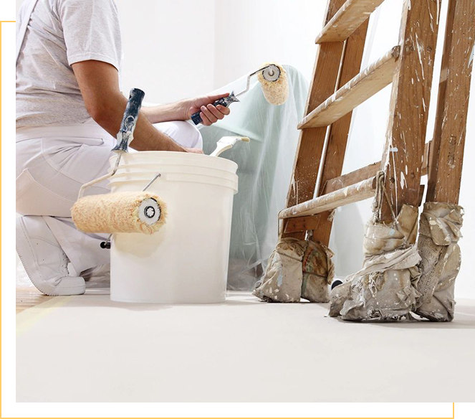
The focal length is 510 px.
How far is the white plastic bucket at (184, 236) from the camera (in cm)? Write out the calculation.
Opposite edges: (173, 152), (173, 303)
Real size ~ 34.7 cm
Apparent size = 303 - 152 = 151 px
Distance from the camera = focal length * real size / apparent size = 510 * 34.7 / 151 = 117.2 cm
